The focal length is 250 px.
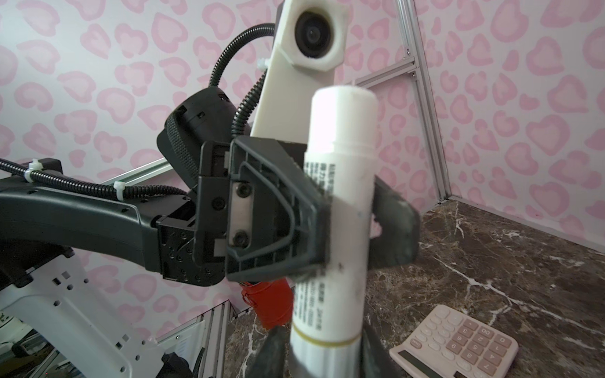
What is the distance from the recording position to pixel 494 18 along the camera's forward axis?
450 mm

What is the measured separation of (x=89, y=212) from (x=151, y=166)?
15.06 inches

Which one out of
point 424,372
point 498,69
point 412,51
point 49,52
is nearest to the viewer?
point 424,372

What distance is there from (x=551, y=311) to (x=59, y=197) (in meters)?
0.64

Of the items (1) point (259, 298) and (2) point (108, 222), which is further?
(1) point (259, 298)

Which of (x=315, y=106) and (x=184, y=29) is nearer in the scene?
(x=315, y=106)

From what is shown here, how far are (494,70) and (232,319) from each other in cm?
82.2

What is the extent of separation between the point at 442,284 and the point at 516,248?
0.557 feet

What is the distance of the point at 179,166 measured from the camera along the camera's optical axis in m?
0.22

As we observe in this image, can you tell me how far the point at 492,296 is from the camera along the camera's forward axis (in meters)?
0.41

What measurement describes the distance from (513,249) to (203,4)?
2.720 feet

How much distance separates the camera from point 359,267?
80 mm

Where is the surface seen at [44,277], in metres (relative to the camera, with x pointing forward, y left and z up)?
(0.308, 0.292, -0.094)

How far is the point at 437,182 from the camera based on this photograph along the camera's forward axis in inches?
29.93

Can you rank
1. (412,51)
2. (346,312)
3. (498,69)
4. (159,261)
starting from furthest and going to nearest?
(412,51), (498,69), (159,261), (346,312)

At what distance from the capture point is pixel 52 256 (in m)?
0.32

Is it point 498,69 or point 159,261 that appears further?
point 498,69

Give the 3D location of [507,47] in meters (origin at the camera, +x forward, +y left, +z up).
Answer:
(0.448, -0.404, 0.260)

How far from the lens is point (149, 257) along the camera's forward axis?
9.40 inches

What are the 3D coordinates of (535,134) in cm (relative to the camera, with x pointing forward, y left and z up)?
(45.9, -46.7, 10.2)

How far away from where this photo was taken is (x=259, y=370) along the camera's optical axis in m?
0.07

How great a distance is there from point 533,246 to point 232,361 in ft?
2.10

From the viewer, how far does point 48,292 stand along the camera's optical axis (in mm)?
306
